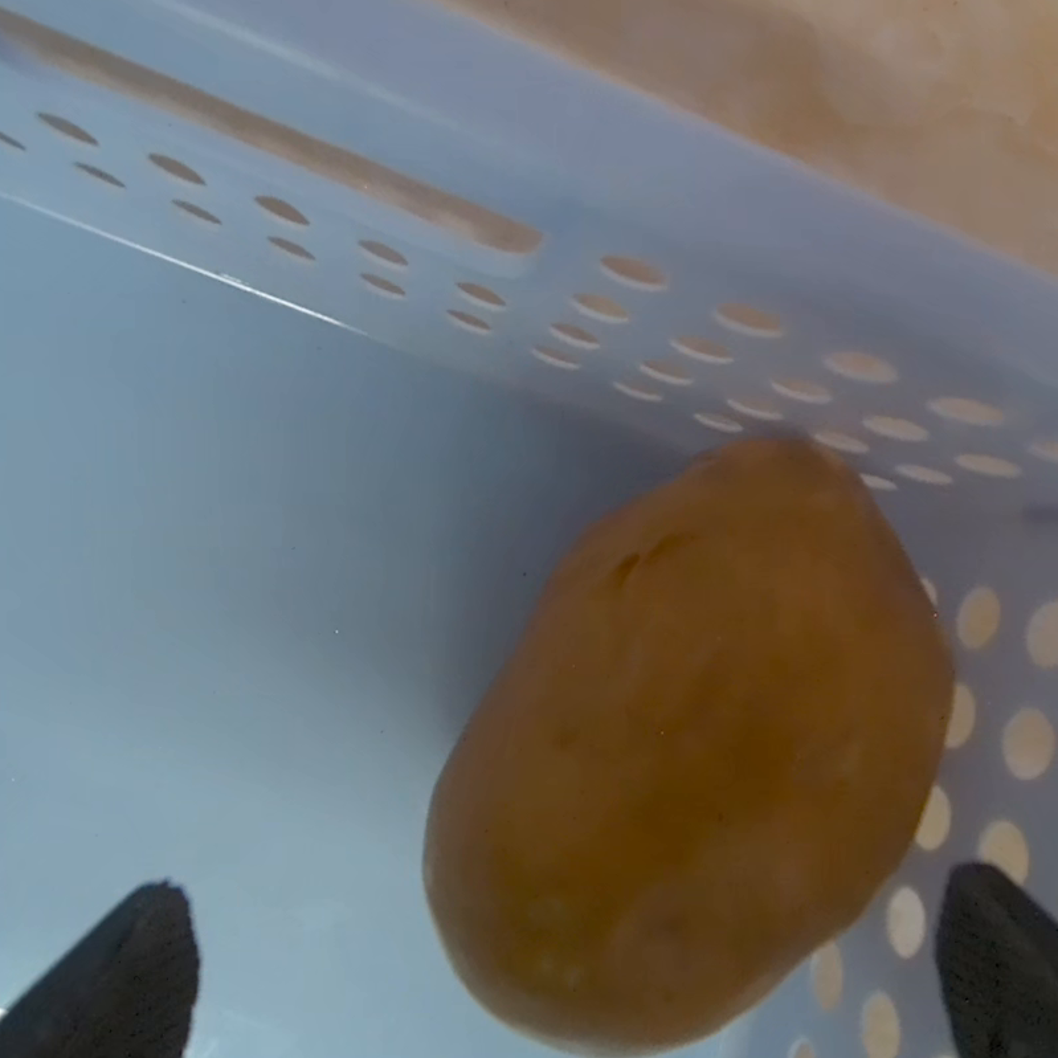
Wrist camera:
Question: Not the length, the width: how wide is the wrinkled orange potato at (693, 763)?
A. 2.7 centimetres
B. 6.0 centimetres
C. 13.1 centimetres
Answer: B.

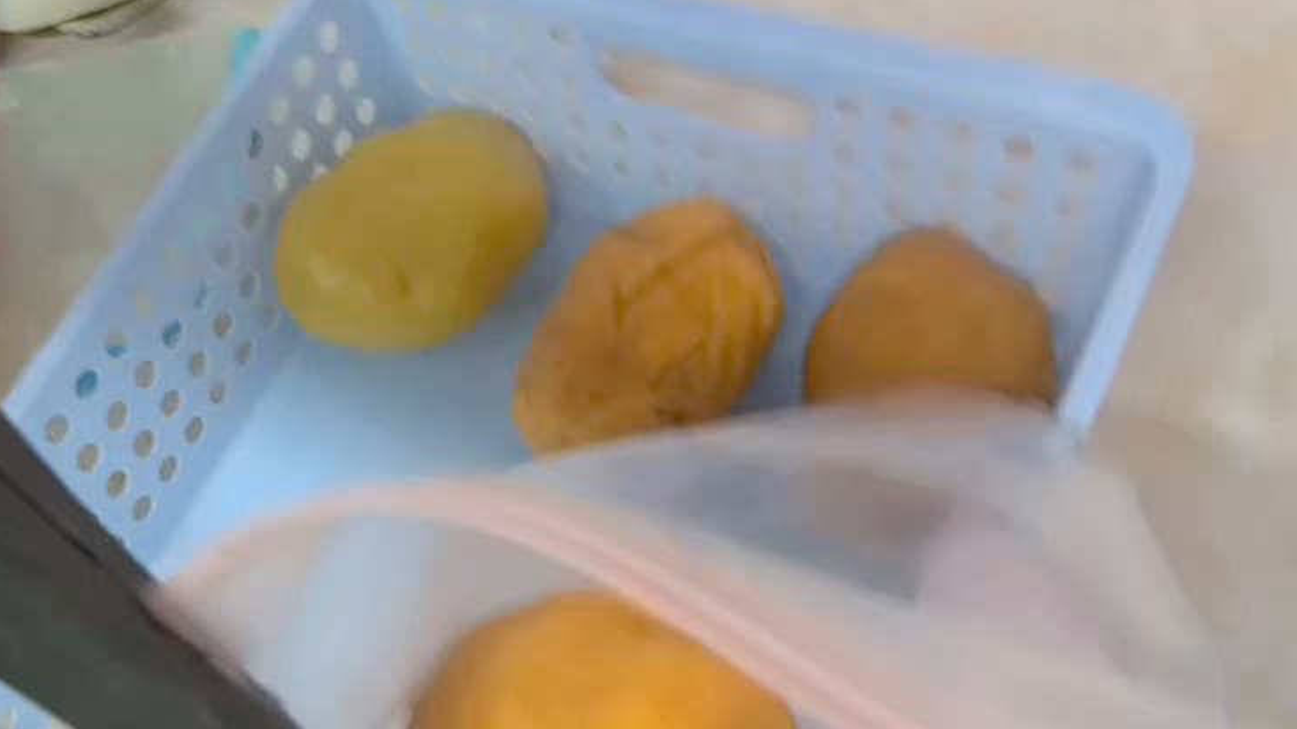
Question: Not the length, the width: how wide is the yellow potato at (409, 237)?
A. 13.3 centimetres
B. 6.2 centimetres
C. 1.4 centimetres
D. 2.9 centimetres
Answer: B.

